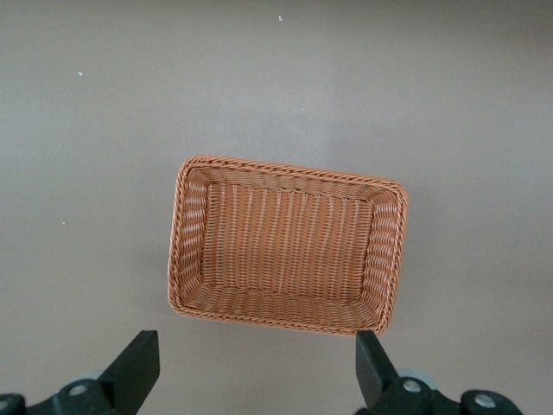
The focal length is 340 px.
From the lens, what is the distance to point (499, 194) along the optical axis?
1.832ft

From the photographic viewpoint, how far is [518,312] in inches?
22.63

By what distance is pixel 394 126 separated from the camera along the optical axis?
1.801 ft

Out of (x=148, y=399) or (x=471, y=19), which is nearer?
(x=471, y=19)

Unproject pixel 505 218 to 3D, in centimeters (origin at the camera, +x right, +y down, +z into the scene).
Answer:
(38.4, 1.2, 56.2)

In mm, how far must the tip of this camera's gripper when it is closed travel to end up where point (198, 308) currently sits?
380

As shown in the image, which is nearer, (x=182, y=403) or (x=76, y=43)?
(x=76, y=43)

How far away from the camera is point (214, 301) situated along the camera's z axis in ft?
1.748

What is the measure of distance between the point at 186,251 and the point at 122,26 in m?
0.375

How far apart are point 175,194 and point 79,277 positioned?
24.5cm

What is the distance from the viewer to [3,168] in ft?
1.804

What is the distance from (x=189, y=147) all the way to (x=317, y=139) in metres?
0.210

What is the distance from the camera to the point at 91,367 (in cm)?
57.7

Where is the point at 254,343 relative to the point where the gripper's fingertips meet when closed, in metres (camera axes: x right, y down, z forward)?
(-0.032, 0.166, 0.411)

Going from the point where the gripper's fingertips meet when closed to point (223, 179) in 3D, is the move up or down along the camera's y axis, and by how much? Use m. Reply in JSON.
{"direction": "up", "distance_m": 0.113}

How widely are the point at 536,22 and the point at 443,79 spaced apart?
16.9 centimetres

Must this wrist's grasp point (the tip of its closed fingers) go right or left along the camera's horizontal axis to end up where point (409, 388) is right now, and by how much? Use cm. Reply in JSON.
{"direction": "right", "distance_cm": 5.0}

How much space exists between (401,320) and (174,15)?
0.630 m

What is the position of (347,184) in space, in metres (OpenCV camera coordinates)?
(0.102, -0.040, 0.500)

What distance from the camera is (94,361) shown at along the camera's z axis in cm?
57.7

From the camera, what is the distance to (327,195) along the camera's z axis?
54.8 cm

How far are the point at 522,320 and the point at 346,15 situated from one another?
1.949 ft

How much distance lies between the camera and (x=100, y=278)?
0.566m

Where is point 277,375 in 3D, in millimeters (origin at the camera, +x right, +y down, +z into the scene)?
(-2, 286, 580)
